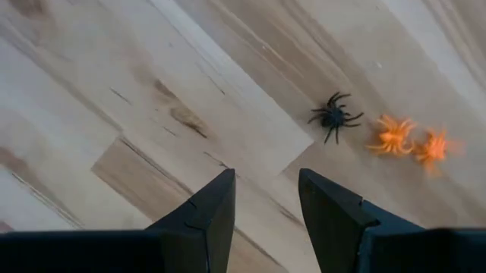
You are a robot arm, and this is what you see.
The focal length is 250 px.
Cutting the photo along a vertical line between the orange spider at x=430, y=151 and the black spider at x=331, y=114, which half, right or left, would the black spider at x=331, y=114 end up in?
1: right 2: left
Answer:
2
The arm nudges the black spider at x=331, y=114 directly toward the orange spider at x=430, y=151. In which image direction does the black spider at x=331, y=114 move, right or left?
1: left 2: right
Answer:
2
